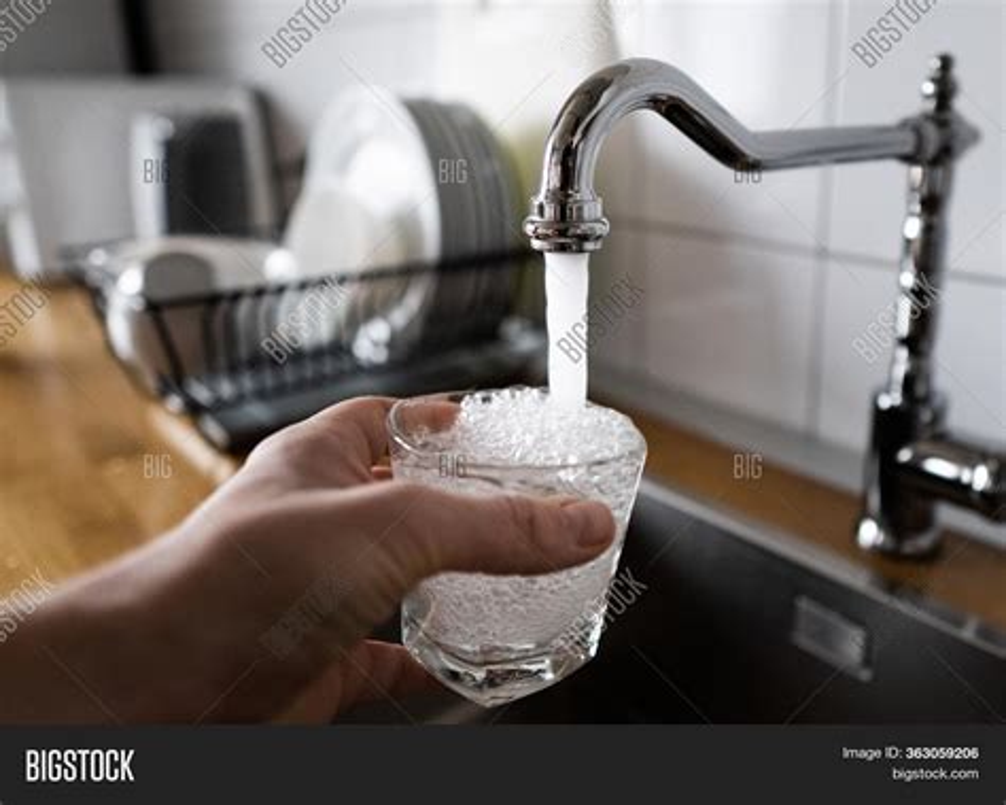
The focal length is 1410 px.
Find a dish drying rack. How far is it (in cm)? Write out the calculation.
Location: (325, 364)
Opposite edges: (122, 360), (538, 326)
Span in the image = √((538 - 122)² + (360 - 326)²) = 417 px
True span ≈ 36.1 cm
Depth = focal length · true span / span in the image = 1410 · 36.1 / 417 = 122.1 cm
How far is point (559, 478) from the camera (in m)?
0.638
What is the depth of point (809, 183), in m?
1.043
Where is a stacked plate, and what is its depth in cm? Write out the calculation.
Location: (406, 221)
Opposite edges: (389, 94), (414, 349)
Span in the image = √((414 - 389)² + (349 - 94)²) = 256 px
True span ≈ 23.6 cm
Depth = focal length · true span / span in the image = 1410 · 23.6 / 256 = 130.0 cm
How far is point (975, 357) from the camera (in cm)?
98.3
